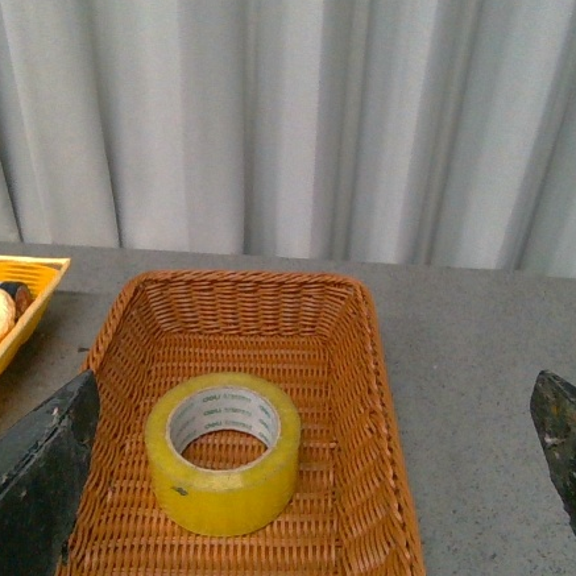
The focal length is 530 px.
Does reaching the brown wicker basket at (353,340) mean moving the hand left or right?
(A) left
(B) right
B
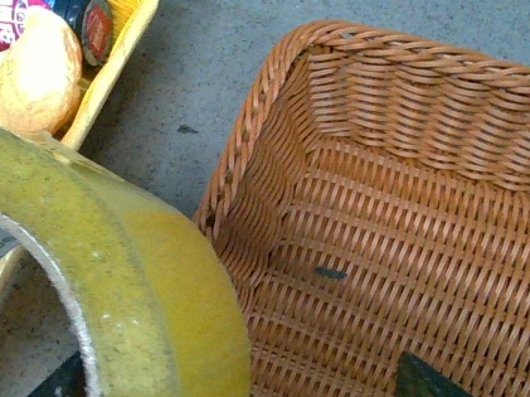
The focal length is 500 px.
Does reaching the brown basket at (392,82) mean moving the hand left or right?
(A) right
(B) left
A
